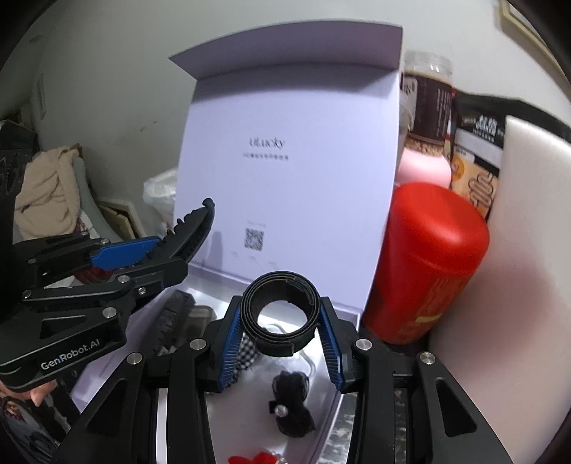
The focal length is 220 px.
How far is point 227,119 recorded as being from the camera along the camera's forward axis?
0.628 ft

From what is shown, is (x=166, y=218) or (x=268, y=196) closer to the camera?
(x=268, y=196)

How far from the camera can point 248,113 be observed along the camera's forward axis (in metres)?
0.18

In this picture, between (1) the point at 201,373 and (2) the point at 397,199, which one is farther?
(2) the point at 397,199

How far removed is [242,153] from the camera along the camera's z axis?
19.2cm

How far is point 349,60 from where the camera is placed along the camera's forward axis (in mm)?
137

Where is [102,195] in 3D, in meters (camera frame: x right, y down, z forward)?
(-0.886, -0.237, 0.799)

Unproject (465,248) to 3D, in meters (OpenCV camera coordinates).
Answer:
(0.126, 0.004, 0.112)

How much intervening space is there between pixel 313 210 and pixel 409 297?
10.9 centimetres

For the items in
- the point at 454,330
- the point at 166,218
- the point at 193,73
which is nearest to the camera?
the point at 454,330

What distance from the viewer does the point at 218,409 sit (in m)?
0.16

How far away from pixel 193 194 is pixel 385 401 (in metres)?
0.24

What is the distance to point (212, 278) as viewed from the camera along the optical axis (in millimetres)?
236

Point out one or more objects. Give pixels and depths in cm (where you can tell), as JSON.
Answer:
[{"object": "open white box", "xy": [352, 316]}, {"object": "jar", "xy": [428, 107], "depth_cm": 15.3}, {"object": "rolled black strap ring", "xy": [280, 314]}, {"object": "black bow clip", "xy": [293, 396], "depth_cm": 14.5}, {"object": "red canister", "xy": [428, 261], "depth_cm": 12.9}, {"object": "dark brush", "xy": [171, 321], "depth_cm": 21.8}]

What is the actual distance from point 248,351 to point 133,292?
12.8cm

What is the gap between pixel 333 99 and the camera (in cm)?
15.4

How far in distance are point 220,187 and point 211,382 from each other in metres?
0.18

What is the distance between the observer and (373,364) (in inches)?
2.53
